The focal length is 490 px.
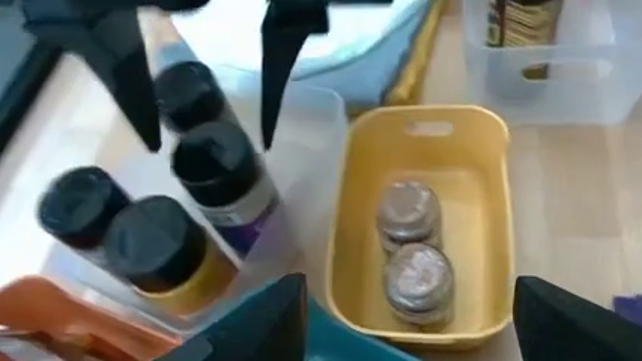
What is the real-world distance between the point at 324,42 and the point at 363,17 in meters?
0.047

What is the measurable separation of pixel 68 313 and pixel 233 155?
0.169 metres

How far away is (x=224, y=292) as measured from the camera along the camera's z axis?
27.1 cm

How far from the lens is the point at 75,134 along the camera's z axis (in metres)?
0.466

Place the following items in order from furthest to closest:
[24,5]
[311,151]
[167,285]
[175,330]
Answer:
[311,151] > [175,330] > [167,285] > [24,5]

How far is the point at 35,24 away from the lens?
0.690 ft

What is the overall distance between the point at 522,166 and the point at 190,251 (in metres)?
0.242

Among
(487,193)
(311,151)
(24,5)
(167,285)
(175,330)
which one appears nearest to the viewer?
(24,5)

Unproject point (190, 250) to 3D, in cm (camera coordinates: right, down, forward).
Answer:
(-6.4, 3.5, 24.3)

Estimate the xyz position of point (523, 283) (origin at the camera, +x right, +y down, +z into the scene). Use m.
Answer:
(0.042, 0.021, 0.097)

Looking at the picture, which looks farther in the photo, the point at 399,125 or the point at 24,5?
the point at 399,125

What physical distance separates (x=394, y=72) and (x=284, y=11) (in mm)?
198

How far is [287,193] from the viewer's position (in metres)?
0.379

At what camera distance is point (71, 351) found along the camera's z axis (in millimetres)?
262

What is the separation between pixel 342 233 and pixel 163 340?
12.6cm

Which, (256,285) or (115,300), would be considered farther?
(115,300)

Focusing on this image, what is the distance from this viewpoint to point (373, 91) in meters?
0.390

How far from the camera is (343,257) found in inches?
11.51

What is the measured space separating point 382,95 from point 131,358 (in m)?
0.260

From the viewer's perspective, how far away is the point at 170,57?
46.6 cm

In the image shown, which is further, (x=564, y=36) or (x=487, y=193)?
(x=564, y=36)

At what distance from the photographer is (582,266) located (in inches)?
11.73

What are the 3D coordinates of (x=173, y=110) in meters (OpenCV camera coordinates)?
(-0.089, -0.042, 0.306)
